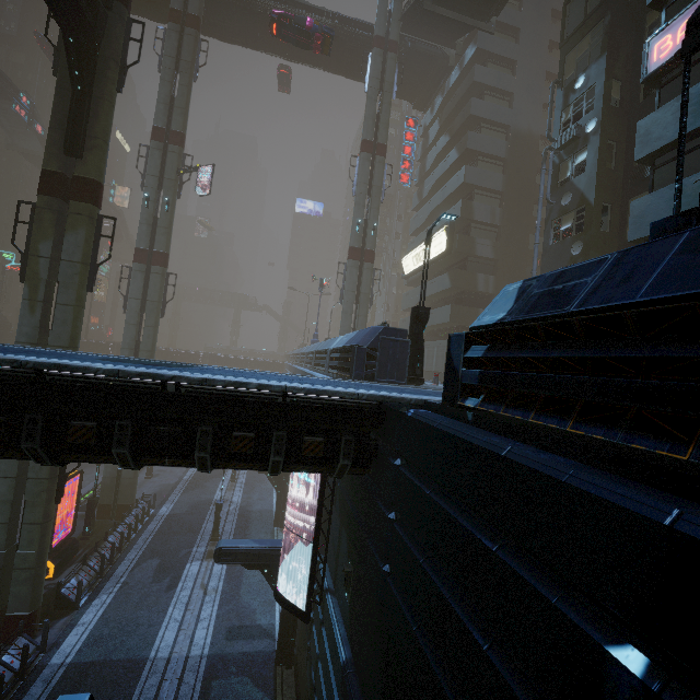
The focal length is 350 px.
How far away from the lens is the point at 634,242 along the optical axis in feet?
41.5

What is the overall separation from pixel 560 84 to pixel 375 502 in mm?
23971

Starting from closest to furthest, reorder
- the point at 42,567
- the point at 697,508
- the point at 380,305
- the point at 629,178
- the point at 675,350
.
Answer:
the point at 697,508 < the point at 675,350 < the point at 42,567 < the point at 629,178 < the point at 380,305

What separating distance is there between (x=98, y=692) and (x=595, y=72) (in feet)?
109

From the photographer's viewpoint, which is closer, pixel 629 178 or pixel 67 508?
pixel 629 178

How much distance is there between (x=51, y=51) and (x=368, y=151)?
149ft

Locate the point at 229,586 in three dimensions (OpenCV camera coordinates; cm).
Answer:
(-653, 1279, 1891)

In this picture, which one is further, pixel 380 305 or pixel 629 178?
pixel 380 305

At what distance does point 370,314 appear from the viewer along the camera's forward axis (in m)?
64.4

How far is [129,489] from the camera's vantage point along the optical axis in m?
24.5

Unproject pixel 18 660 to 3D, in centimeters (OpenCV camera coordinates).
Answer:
(-1222, 1141, 1288)

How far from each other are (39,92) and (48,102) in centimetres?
466

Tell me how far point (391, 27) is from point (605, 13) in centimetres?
1902

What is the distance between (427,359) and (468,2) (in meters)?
26.1

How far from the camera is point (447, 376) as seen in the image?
18.6ft

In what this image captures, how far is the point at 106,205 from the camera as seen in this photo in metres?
69.1

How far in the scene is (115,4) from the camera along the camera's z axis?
49.9 ft

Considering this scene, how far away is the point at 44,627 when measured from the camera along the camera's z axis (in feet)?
45.0

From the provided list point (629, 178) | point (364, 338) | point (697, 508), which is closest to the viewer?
point (697, 508)

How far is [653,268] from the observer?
307cm

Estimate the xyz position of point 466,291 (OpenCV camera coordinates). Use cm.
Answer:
(1003, -504, 3012)

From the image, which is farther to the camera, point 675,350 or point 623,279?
point 623,279

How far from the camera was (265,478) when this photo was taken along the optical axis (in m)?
36.3
